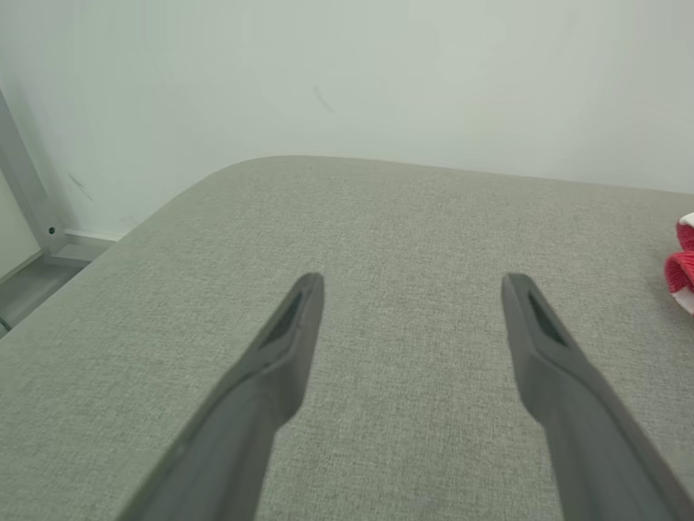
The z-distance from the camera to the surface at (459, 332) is 24.0 cm.
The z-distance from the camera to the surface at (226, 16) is 56.1 cm.
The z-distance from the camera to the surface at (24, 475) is 20.7 cm.
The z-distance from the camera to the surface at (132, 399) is 23.2 cm.
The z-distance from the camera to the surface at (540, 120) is 52.6 cm.
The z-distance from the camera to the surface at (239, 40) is 57.5 cm.
